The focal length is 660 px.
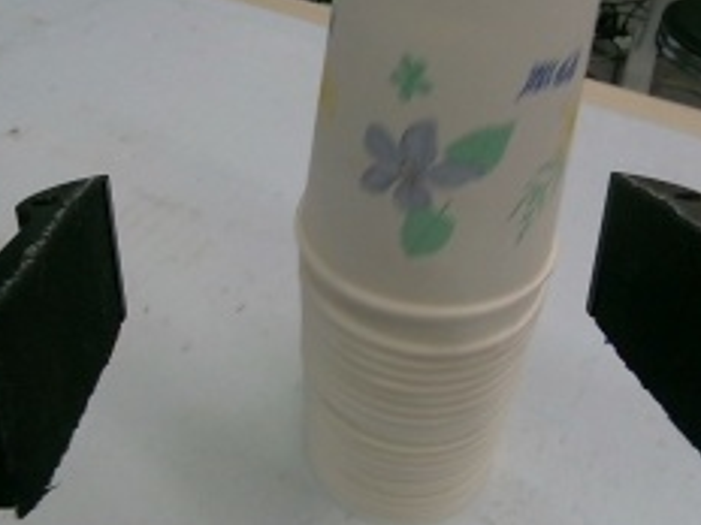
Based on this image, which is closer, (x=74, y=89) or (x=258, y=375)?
(x=258, y=375)

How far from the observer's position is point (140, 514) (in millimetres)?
234

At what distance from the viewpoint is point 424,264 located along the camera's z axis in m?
0.15

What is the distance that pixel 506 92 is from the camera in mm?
128

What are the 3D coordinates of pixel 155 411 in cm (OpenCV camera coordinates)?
(-8.0, 6.1, 26.5)

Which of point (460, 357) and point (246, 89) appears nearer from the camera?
point (460, 357)

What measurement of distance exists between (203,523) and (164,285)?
0.12 meters

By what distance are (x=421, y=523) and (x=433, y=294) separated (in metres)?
0.12

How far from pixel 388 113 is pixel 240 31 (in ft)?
1.42

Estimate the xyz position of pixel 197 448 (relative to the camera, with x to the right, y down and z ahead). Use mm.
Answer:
(-60, 73, 255)

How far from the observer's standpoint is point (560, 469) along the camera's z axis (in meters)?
0.26

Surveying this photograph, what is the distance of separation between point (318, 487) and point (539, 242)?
135 millimetres

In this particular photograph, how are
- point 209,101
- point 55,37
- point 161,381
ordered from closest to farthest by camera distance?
1. point 161,381
2. point 209,101
3. point 55,37

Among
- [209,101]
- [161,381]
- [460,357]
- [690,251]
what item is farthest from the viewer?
[209,101]

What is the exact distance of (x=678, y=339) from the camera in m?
0.10

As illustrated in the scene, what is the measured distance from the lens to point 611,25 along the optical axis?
6.478 ft

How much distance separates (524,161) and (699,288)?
5.6 centimetres

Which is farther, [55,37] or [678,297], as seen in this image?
[55,37]

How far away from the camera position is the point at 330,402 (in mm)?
206

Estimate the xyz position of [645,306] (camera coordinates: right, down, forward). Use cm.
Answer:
(4.4, 0.7, 10.2)

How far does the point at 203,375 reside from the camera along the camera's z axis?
0.28m

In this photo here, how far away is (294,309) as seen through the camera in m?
0.31

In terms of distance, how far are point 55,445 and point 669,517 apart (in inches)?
9.18
